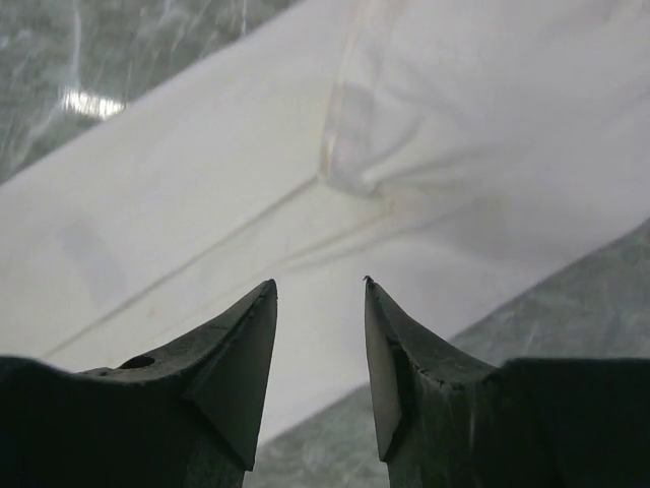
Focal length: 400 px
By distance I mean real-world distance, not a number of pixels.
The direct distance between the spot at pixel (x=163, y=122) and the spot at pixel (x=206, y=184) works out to 5.0cm.
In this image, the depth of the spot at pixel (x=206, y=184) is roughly 27.5cm.
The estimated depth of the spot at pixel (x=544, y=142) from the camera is 28.0cm.
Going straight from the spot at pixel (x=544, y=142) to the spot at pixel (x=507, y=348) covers 15.5cm.
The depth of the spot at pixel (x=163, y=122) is 26.7cm.
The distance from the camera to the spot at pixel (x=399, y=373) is 7.2cm.
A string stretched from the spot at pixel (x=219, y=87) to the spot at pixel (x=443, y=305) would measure 22.0cm.
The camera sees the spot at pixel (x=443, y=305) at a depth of 29.8cm.
